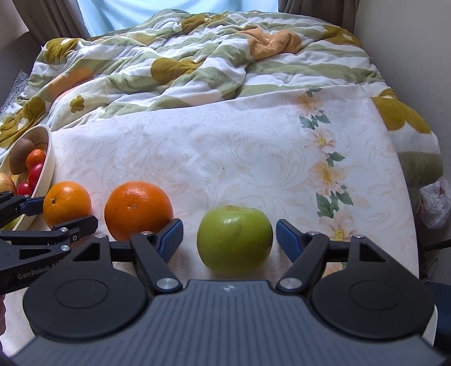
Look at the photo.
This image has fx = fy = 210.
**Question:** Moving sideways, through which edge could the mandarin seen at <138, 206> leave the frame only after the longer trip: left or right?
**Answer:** right

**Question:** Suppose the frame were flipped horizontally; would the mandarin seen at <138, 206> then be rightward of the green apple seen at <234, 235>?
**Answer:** yes

